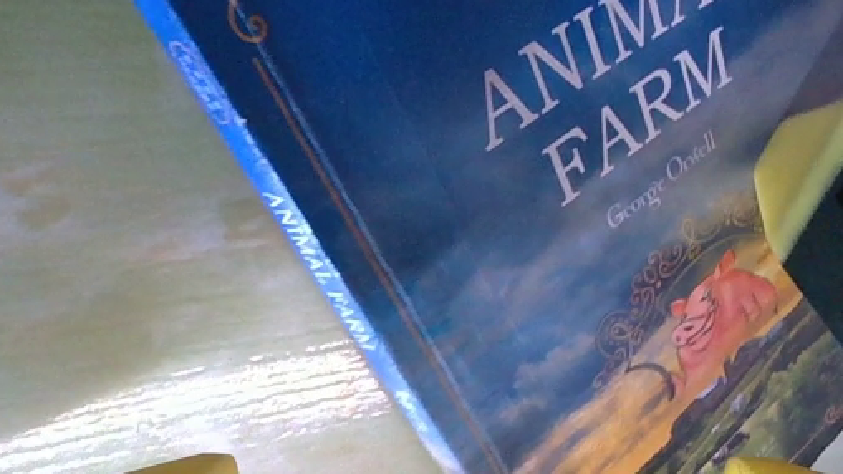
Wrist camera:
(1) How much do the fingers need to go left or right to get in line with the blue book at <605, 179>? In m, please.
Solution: Close to 0.025 m to the right.
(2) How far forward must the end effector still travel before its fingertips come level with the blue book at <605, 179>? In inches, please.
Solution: It's 2.1 in.
